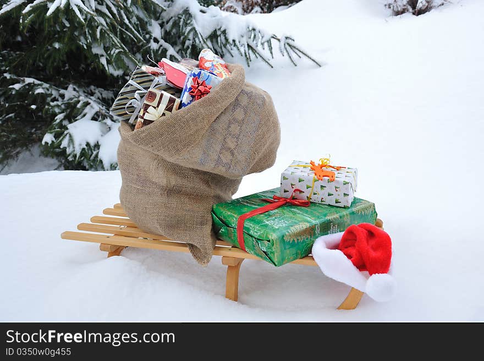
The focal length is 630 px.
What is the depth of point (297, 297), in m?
1.913
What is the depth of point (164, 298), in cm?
186.2
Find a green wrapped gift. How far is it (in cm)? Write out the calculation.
Position in the image: (284, 224)
Endpoints: (213, 229), (375, 219)
Apparent size = sqrt((375 - 213)**2 + (229 - 219)**2) = 162 px
Actual size ~ 48.5 cm
Depth = focal length * actual size / apparent size = 630 * 48.5 / 162 = 188.6 cm
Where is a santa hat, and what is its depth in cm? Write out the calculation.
Position in the image: (358, 260)
Endpoints: (320, 236), (394, 282)
Apparent size = sqrt((394 - 320)**2 + (282 - 236)**2) = 87 px
Actual size ~ 23.9 cm
Depth = focal length * actual size / apparent size = 630 * 23.9 / 87 = 173.1 cm
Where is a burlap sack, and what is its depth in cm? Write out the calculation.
Position in the image: (197, 160)
Endpoints: (137, 225), (263, 91)
Apparent size = sqrt((263 - 137)**2 + (225 - 91)**2) = 184 px
Actual size ~ 57.4 cm
Depth = focal length * actual size / apparent size = 630 * 57.4 / 184 = 196.5 cm
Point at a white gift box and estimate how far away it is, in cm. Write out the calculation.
Position in the image: (318, 187)
Endpoints: (280, 179), (356, 190)
Apparent size = sqrt((356 - 280)**2 + (190 - 179)**2) = 77 px
Actual size ~ 24.3 cm
Depth = focal length * actual size / apparent size = 630 * 24.3 / 77 = 198.8 cm
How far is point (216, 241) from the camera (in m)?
1.989
